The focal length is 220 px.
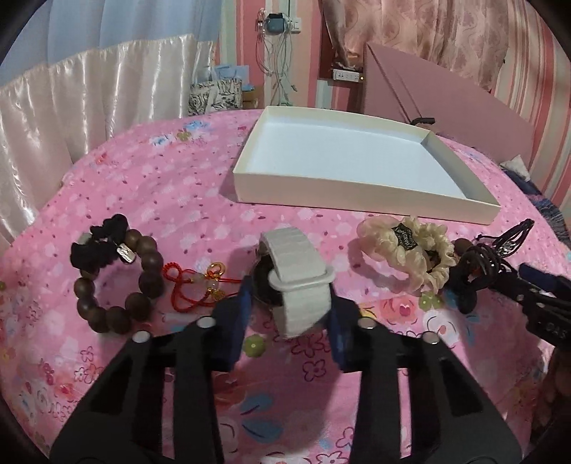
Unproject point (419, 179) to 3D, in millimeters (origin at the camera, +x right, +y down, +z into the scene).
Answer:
(183, -66, 254)

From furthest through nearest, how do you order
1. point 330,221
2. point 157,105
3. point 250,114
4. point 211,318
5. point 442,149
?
point 157,105 → point 250,114 → point 442,149 → point 330,221 → point 211,318

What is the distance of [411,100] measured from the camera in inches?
35.57

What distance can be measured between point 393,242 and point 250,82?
1.178 meters

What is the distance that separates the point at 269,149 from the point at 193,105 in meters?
0.583

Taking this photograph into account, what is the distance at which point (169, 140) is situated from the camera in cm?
29.2

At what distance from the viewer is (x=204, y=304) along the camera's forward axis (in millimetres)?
132

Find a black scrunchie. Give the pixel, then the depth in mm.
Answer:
[100,242], 133 mm

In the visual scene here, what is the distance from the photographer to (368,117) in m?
0.334

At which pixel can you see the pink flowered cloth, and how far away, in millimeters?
(160, 185), 220 millimeters

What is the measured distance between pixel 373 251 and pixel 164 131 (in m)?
0.392

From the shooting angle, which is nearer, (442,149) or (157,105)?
(442,149)

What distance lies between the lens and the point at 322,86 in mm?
1000

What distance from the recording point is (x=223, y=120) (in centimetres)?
36.8

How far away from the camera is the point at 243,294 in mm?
99

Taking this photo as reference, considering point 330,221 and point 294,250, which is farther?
point 330,221

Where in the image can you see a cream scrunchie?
[403, 246]

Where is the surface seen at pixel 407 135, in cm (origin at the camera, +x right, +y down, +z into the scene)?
(23.5, -17.8, 34.7)

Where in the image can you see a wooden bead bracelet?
[117, 285]

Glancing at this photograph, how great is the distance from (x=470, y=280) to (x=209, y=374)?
0.186m

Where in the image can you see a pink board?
(446,100)

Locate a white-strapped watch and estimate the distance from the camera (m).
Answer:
(296, 285), 0.091 m

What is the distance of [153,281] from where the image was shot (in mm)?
128
